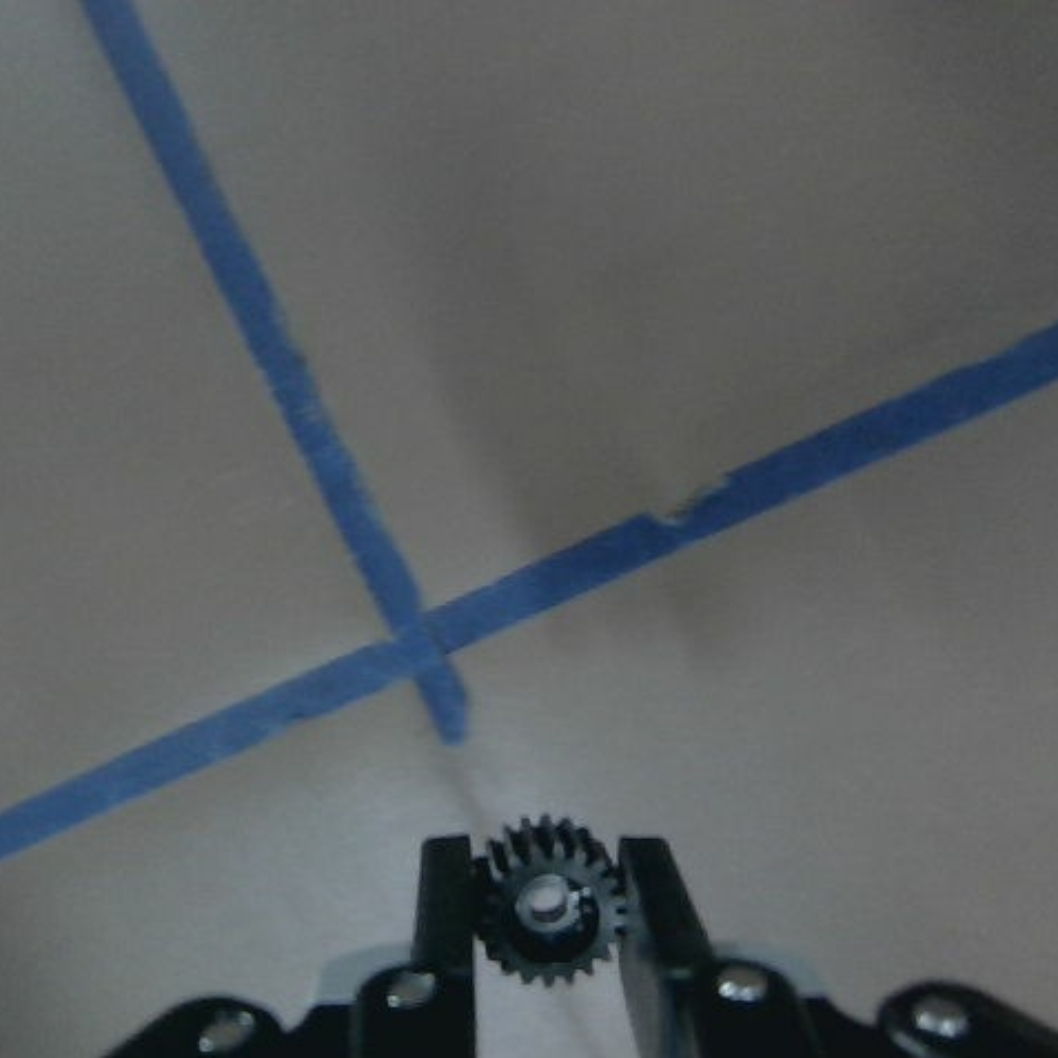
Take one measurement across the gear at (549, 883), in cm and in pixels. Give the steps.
Actual size ≈ 2.3 cm
Edge pixels: (546, 817), (555, 978)
Size in the image = √((555 - 546)² + (978 - 817)²) = 161 px
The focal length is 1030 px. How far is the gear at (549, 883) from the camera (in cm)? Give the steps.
Distance from the camera = focal length · actual size / size in the image = 1030 · 2.3 / 161 = 14.7 cm
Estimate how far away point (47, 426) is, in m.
0.222
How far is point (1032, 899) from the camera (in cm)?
20.5
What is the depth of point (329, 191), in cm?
20.8
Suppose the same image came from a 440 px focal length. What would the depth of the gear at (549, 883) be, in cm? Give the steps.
Distance from the camera = focal length · actual size / size in the image = 440 · 2.3 / 161 = 6.3 cm
